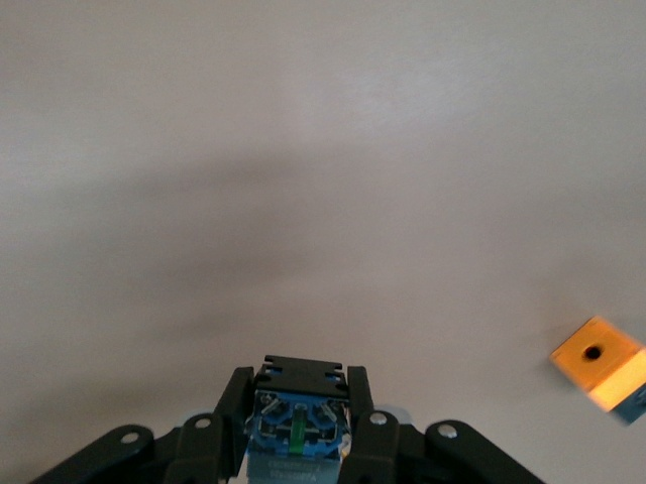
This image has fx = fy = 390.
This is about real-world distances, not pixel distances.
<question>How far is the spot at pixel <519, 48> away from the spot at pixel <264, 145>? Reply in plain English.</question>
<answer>That's roughly 27.2 centimeters.</answer>
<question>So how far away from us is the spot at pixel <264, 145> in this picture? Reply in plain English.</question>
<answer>40.9 centimeters or so.</answer>
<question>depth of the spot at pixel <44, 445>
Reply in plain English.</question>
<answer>Looks like 51.2 centimeters.</answer>
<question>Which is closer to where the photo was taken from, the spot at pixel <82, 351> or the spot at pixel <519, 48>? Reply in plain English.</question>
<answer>The nearer one is the spot at pixel <519, 48>.</answer>
